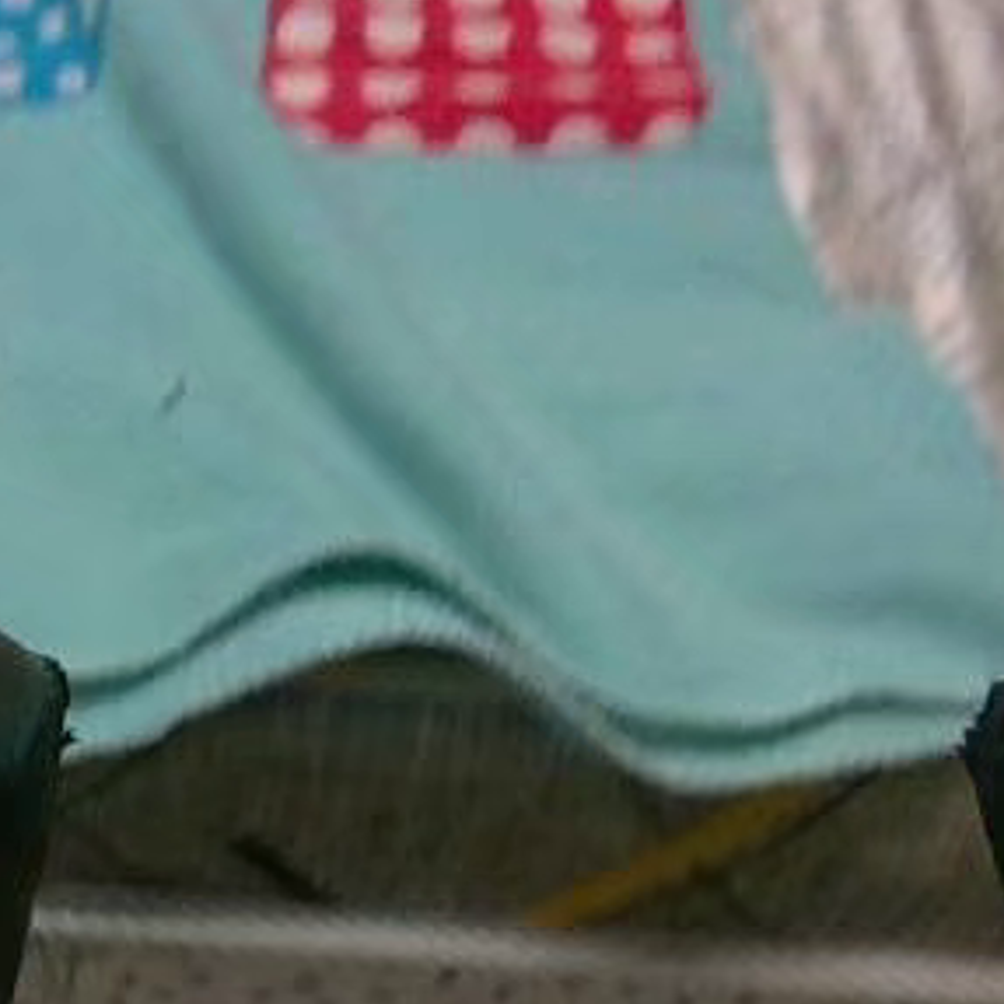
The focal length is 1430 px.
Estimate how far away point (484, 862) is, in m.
0.320
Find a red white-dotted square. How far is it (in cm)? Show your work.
Pixel: (425, 26)
Endpoints: (271, 24), (691, 30)
Size in pixels = √((691 - 271)² + (30 - 24)²) = 420 px
Real size ≈ 13.6 cm
Distance = focal length · real size / size in pixels = 1430 · 13.6 / 420 = 46.3 cm
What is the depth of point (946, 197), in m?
0.423
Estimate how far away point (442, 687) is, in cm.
29.3
